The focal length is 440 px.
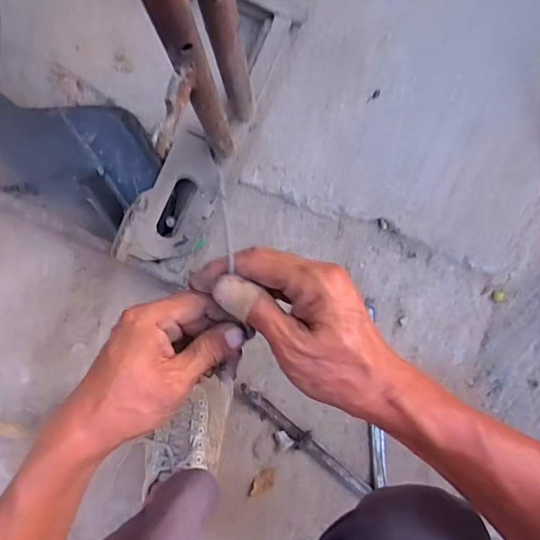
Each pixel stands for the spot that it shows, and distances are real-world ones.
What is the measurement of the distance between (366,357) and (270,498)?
15.84 inches

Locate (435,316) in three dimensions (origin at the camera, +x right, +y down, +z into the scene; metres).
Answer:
(0.220, 0.066, 0.591)

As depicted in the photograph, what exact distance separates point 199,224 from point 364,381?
1.083 feet

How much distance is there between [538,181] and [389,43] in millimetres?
251

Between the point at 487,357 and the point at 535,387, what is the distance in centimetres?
7.5

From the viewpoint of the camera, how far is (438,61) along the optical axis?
1.853 feet

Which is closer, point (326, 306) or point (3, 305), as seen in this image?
point (326, 306)

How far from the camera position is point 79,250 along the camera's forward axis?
570 mm

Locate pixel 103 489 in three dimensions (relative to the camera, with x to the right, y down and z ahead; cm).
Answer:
(-22.3, 29.5, 54.6)

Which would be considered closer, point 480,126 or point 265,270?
point 265,270

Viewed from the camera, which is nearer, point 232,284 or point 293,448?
point 232,284

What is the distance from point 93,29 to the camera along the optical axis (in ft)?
1.870

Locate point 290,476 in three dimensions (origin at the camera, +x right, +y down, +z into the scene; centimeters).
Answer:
(2.8, 28.3, 56.6)

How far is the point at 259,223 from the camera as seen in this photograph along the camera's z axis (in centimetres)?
57.6

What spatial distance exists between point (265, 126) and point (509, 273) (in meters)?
0.368

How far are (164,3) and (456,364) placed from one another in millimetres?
529

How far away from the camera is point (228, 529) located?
0.561 meters

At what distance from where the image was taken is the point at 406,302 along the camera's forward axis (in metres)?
0.585

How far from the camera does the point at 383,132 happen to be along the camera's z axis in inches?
22.57

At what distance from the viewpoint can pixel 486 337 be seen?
586 mm

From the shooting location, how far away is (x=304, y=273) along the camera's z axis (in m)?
0.269
